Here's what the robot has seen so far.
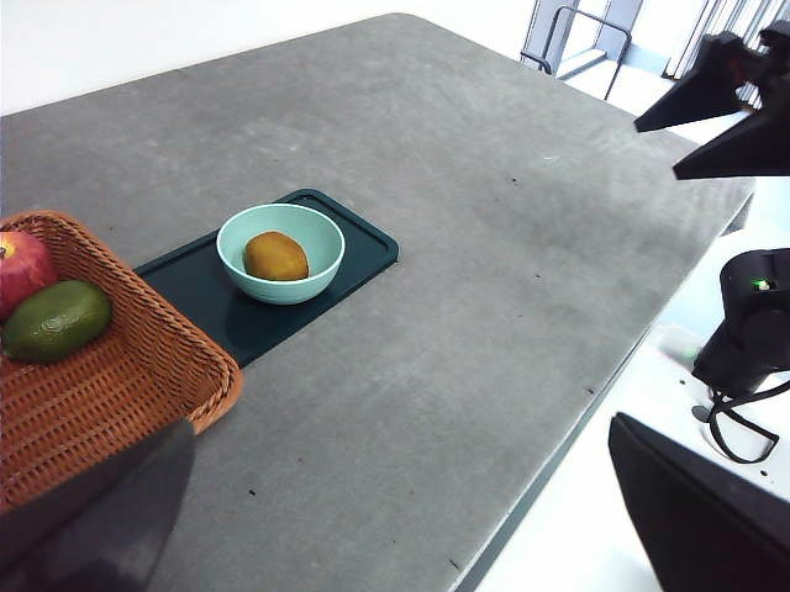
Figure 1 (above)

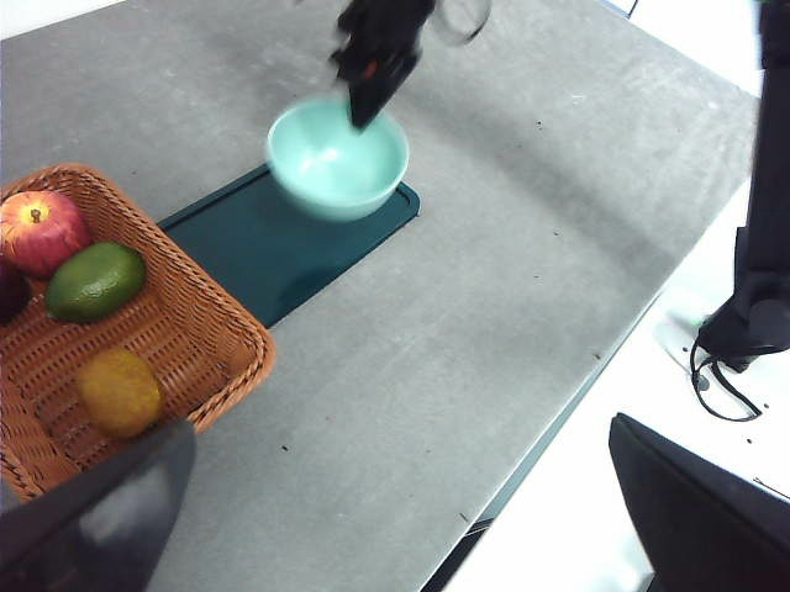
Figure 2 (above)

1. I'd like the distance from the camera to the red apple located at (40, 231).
0.457 metres
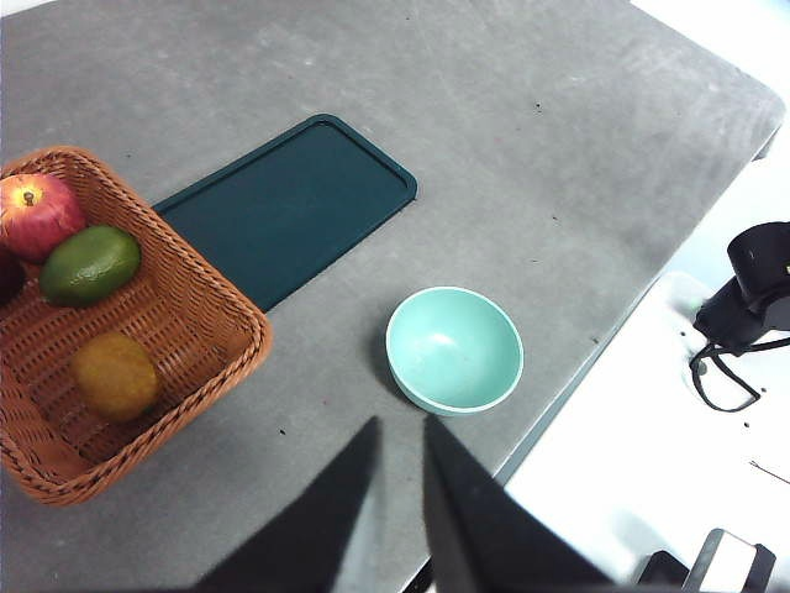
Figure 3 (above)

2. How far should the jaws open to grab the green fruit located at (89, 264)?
0.054 metres
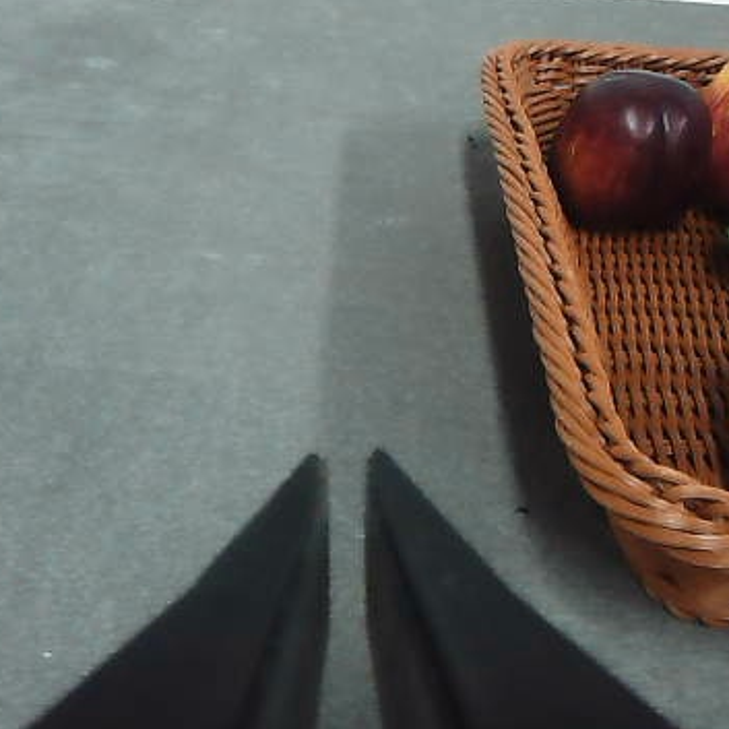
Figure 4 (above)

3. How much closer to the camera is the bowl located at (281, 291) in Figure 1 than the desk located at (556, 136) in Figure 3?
0.215 metres
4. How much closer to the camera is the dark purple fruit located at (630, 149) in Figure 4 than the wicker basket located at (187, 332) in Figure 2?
0.137 metres
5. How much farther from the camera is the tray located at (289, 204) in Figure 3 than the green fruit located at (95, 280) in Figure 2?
0.135 metres
